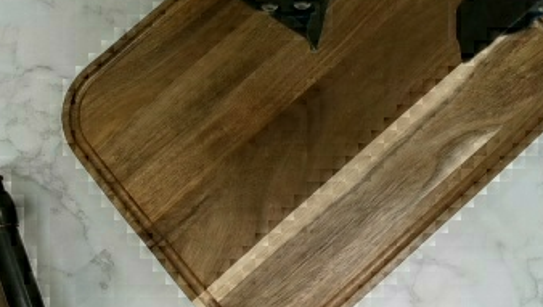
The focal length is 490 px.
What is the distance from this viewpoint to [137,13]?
0.459 meters

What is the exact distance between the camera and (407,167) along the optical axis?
0.412m

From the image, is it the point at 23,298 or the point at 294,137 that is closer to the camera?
the point at 23,298

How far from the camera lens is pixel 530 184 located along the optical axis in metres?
0.413

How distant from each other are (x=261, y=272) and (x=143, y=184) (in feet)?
0.412

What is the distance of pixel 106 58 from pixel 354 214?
0.261 metres

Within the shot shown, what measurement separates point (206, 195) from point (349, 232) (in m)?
0.124

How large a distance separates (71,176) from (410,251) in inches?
11.85

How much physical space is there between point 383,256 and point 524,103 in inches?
6.88

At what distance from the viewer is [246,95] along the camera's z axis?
432 millimetres

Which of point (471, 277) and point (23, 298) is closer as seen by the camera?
point (23, 298)

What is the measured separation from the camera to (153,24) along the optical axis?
45.1cm

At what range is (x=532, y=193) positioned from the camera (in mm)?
412

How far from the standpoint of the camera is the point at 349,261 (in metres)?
0.410

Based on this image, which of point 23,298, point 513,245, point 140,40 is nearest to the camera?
point 23,298

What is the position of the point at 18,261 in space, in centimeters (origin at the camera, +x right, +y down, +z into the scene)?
(-18.0, 7.7, 36.7)

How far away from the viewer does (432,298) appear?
41.1 centimetres

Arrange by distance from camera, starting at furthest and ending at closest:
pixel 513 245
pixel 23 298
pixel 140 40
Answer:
pixel 140 40 > pixel 513 245 > pixel 23 298

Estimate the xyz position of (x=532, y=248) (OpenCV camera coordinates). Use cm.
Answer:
(21.7, 7.9, 40.8)

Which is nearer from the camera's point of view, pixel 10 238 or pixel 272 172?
pixel 10 238

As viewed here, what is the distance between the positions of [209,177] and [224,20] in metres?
0.141

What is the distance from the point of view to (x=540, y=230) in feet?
1.340

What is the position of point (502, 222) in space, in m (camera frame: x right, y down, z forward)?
(0.194, 0.058, 0.412)
